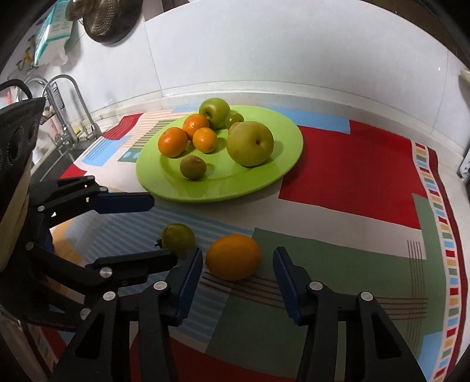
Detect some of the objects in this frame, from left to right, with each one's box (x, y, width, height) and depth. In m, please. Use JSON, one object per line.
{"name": "metal faucet", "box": [41, 74, 61, 66], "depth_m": 0.370}
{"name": "green plate", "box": [136, 105, 167, 97], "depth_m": 0.180}
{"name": "small green fruit", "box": [180, 155, 27, 25], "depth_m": 0.178}
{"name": "yellow-orange oval fruit", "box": [192, 128, 26, 26], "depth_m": 0.207}
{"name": "green apple", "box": [199, 98, 31, 32], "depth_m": 0.235}
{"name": "yellow-orange oval fruit", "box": [206, 234, 55, 47], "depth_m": 0.110}
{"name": "green apple", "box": [224, 110, 20, 20], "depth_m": 0.233}
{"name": "green apple", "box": [226, 121, 48, 46], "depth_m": 0.166}

